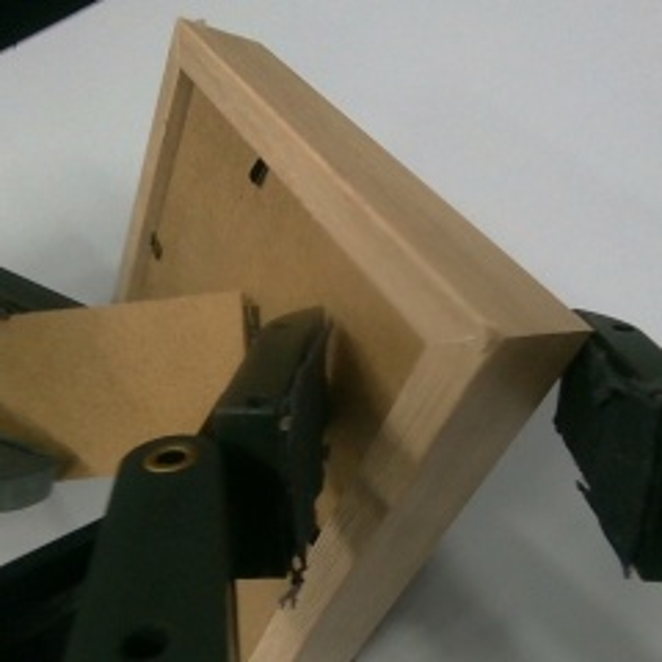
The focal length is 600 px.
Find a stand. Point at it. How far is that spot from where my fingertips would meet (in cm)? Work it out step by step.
Where the fingertips would meet: at (432, 376), depth ≈ 11.2 cm
Stand: at (106, 373), depth ≈ 13.1 cm
Forward = object depth - fingertip depth = 13.1 - 11.2 = 1.9 cm
Right of the fingertips ≈ -7.0 cm
Down from the fingertips ≈ 0.1 cm
Straight-line distance = sqrt(forward^2 + right^2 + down^2) = sqrt(1.9^2 + (-7.0)^2 + 0.1^2) = 7.3 cm
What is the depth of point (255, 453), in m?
0.071
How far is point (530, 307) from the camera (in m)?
0.083
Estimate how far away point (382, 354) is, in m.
0.091
